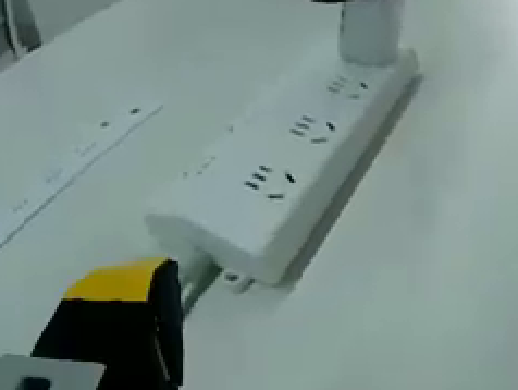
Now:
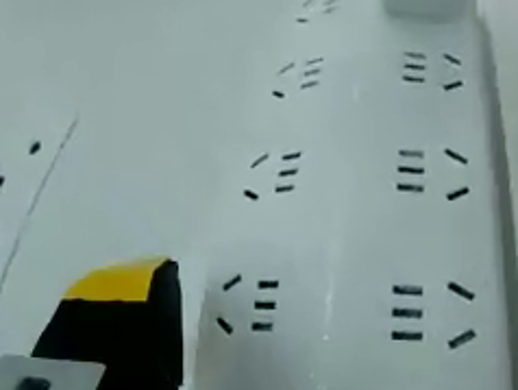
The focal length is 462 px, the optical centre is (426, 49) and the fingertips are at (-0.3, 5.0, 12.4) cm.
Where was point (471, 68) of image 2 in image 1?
[374, 90]
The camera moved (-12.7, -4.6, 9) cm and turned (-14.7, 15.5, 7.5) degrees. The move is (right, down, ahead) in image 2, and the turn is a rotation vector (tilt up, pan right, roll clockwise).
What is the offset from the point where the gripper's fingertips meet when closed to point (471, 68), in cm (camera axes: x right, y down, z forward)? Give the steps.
Same point in image 1: (374, 90)
Lens distortion: small
Corrected for the turn = (374, 90) rotated by (14.7, -15.5, -7.5) degrees = (237, -15)
Disparity in x = 237 - 471 = -234 px
Pixels from centre = 237 - 426 = -189 px
Depth = (focal length × move right - pixels from centre × move ahead) / disparity = (462 × (-12.7) - (-189) × 9) / (-234) = (-5867.4 - (-1701)) / (-234) = -4166.4 / (-234) = 17.8 cm
Right of the camera = (x - centre x) × depth / focal length = (471 - 426) × 17.8 / 462 = 1.7 cm
Down from the camera = (y - centre y) × depth / focal length = (68 - 49) × 17.8 / 462 = 0.7 cm
From the fingertips = (right, down, depth) - fingertips = (1.7, 0.7, 17.8) - (-0.3, 5.0, 12.4) = (2.0, -4.3, 5.4) cm
Between the fingers? no
